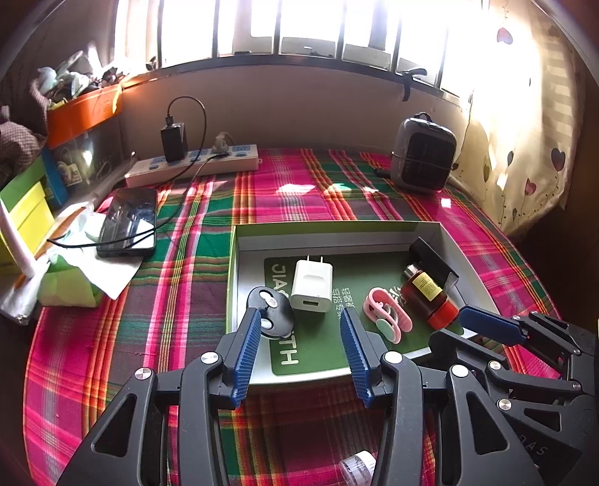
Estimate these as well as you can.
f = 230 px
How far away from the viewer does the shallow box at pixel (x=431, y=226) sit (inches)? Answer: 10 in
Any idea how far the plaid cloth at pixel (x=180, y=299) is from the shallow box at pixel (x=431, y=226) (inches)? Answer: 11 in
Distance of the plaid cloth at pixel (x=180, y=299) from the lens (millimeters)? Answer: 187 mm
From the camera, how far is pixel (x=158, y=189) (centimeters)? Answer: 33 cm
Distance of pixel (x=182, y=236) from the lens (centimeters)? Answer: 24 cm
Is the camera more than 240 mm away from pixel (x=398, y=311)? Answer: No
